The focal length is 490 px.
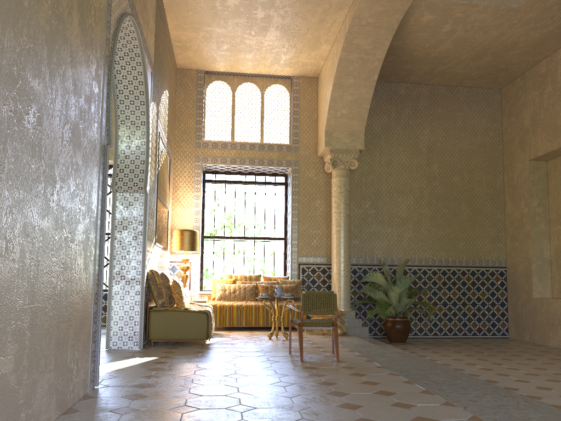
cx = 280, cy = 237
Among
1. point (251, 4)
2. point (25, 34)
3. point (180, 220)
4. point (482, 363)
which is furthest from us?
point (180, 220)

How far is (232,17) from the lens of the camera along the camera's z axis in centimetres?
1225

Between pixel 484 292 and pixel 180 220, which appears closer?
pixel 180 220

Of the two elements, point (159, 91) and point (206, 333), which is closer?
point (206, 333)

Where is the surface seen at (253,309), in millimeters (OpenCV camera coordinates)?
(-739, 1996, 13489)

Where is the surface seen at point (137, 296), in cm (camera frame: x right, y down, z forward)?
(-284, 117, 961)

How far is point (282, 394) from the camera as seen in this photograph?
587 cm

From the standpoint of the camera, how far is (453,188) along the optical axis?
1595 centimetres

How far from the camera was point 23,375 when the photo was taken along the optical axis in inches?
153

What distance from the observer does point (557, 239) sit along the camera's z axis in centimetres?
1444

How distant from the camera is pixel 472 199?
52.4ft

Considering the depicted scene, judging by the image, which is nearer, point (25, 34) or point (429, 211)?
point (25, 34)

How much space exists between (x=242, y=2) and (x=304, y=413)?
9968 mm

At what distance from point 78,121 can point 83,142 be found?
0.94ft

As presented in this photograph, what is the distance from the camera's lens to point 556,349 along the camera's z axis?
1316cm

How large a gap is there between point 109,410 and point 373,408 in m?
2.80

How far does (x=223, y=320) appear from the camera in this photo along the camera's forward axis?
526 inches

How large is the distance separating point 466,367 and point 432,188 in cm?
728

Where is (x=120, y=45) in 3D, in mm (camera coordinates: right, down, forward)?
(-2906, -3487, 8796)

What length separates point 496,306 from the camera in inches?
621

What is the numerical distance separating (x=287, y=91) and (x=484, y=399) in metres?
12.3

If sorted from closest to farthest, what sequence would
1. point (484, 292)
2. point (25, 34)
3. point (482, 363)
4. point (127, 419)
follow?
1. point (25, 34)
2. point (127, 419)
3. point (482, 363)
4. point (484, 292)

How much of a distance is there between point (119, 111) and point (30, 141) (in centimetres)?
614
